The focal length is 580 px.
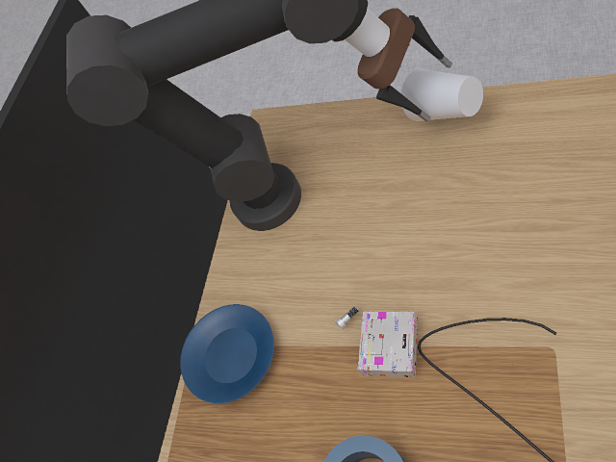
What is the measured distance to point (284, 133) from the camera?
3.715ft

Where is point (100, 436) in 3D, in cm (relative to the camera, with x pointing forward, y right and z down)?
(106.3, -37.7, 37.4)

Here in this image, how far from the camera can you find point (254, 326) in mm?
928

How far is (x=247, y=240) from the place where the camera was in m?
1.031

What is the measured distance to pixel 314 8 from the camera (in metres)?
0.731

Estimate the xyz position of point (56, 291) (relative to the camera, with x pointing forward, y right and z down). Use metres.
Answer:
(0.969, -0.417, 0.100)

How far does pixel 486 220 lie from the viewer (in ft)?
2.957

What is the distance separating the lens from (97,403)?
105.7 cm

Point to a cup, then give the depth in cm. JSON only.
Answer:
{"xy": [442, 94], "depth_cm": 91.6}

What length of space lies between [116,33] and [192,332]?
468mm

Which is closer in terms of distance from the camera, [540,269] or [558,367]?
[558,367]

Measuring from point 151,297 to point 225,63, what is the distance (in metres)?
1.344

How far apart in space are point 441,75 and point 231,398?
599mm

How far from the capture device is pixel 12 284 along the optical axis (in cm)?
88.7

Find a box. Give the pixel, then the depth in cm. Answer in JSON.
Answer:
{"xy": [388, 344], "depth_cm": 82.3}

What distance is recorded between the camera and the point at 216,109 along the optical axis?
7.141ft

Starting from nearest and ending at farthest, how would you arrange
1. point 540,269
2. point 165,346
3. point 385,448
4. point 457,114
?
point 385,448
point 540,269
point 457,114
point 165,346

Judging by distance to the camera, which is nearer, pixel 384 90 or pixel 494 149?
pixel 384 90

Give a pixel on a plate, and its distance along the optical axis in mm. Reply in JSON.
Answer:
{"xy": [227, 353], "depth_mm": 926}

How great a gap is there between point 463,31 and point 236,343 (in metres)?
1.488
